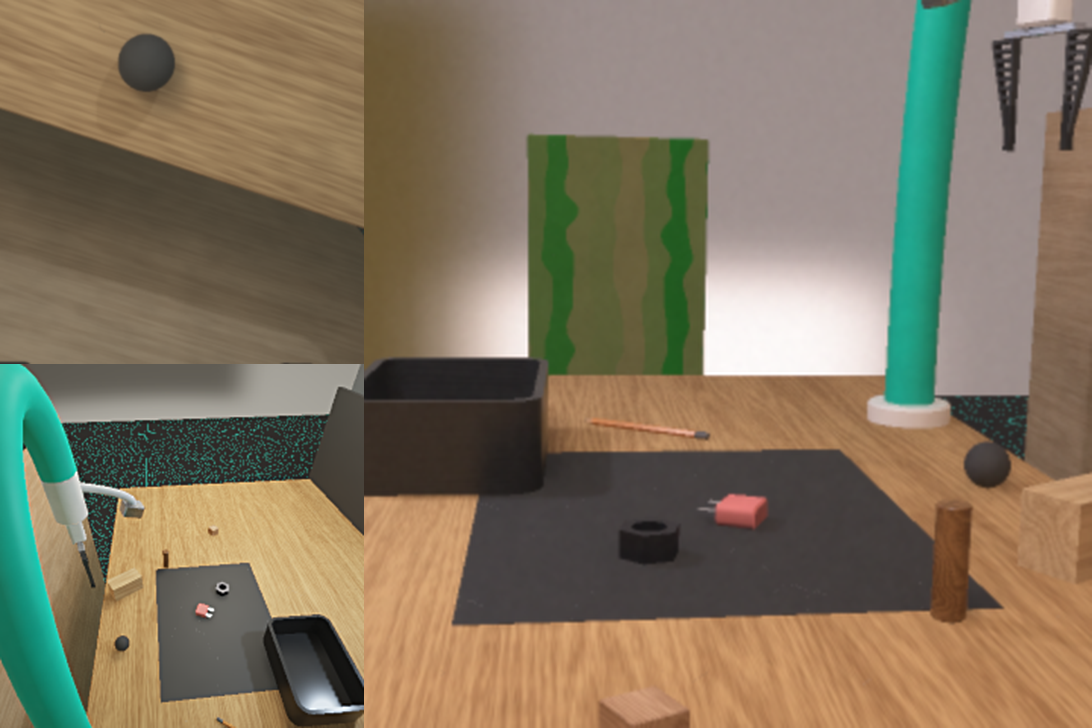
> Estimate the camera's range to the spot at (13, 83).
388 millimeters
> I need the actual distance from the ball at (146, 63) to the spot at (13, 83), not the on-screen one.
106 millimeters
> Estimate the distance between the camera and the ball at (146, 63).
354 millimeters
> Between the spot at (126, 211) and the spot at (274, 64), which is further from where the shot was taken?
The spot at (126, 211)
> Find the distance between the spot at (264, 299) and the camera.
729 millimeters
